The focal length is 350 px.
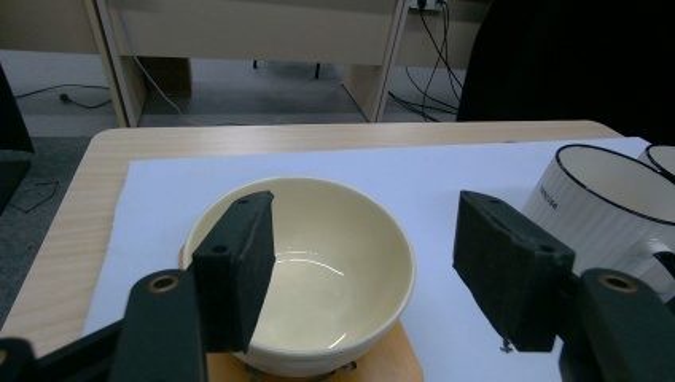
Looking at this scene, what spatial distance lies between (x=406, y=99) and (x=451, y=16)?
66.7 centimetres

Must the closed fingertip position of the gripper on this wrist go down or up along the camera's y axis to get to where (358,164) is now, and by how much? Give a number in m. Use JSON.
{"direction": "up", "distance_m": 0.037}

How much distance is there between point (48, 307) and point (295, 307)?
16.7 centimetres

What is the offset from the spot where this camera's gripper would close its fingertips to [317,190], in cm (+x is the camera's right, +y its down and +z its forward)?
(-2.2, -0.9, 12.0)

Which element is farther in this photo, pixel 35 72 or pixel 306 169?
pixel 35 72

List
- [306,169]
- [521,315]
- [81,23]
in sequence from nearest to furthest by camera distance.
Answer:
1. [521,315]
2. [306,169]
3. [81,23]

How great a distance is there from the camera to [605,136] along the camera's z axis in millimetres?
578

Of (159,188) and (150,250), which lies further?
(159,188)

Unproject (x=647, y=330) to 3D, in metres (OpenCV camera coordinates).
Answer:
(0.048, 0.021, 0.053)

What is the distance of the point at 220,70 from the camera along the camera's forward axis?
221.0cm

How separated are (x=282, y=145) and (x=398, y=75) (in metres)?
2.277

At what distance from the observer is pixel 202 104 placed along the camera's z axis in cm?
183.7

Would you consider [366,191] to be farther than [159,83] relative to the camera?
No

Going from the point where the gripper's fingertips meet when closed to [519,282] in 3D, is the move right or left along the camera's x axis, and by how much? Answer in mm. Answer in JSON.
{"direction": "right", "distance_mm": 29}

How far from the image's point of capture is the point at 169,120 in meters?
1.672

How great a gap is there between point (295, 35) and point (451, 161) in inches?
51.42

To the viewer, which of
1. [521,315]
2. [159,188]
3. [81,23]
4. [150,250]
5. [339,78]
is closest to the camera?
[521,315]

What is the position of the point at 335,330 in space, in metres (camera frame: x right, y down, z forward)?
(-0.001, 0.086, 0.213)

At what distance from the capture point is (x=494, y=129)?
54.1cm

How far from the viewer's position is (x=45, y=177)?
122.8 centimetres

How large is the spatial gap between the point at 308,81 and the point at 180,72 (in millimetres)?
784

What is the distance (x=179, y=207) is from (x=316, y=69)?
2.282 meters

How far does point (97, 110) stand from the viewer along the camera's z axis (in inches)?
64.39

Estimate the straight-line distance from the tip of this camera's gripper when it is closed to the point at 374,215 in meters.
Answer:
0.109

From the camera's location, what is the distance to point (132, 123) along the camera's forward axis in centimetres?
155.7

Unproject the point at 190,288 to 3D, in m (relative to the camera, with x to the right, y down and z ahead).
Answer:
(-0.027, 0.018, 0.064)

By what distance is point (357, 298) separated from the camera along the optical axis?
0.223m
